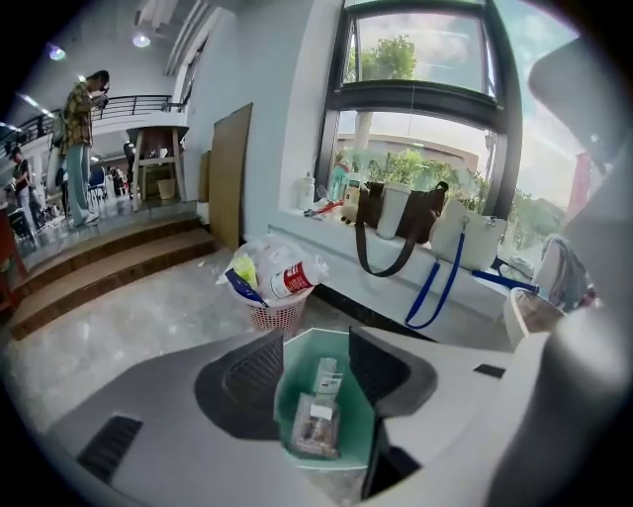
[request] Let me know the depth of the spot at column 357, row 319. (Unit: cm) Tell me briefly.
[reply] It's about 63.8 centimeters away.
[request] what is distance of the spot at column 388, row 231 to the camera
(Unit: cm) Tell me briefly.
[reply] 48.9 centimeters from the camera.
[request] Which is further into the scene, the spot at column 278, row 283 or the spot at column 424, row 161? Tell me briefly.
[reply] The spot at column 424, row 161 is farther.
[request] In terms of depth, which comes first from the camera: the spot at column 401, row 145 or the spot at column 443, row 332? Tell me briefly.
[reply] It looks like the spot at column 443, row 332 is nearer.
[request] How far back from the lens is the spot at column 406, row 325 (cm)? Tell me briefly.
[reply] Depth: 49.2 centimeters.
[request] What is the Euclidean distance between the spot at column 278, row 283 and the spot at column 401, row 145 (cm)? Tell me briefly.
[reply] About 90.1 centimeters.
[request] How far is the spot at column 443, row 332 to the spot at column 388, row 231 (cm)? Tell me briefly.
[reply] ~43.8 centimeters
